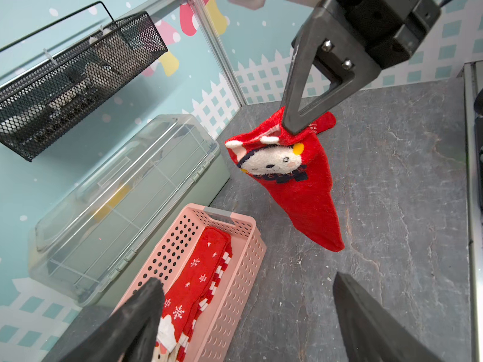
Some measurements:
In this gripper-camera shot, is the Santa sock seen at [281, 159] positioned more than 0.2 m from the fingertips, measured point to point? Answer yes or no.
no
In comparison to the Santa sock seen at [281, 159], how is the pink perforated basket seen at [217, 322] placed relative to the camera: closer or farther?
farther
Does the pink perforated basket seen at [217, 322] show up to the right of the hand in the frame? Answer yes or no.
no
Hey, if I want the gripper to line up with the pink perforated basket seen at [217, 322], should it head down or up in the picture?
down
